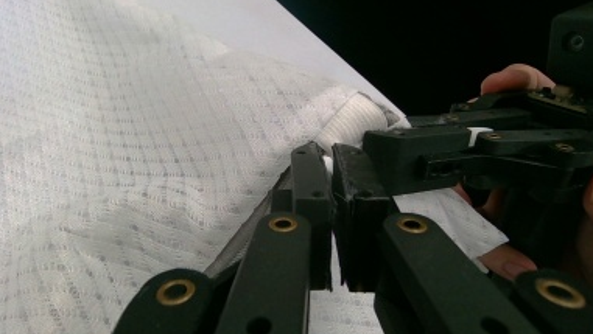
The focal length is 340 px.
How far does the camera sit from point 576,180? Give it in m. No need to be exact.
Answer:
Roughly 0.13 metres.
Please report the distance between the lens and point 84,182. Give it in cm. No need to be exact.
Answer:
Estimated at 14 centimetres.
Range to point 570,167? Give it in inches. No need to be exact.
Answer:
5 inches or so.
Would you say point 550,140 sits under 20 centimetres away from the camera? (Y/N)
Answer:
Y
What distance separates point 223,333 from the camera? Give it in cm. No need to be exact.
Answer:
Maybe 5 centimetres.
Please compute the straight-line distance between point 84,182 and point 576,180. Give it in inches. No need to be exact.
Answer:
roughly 8 inches
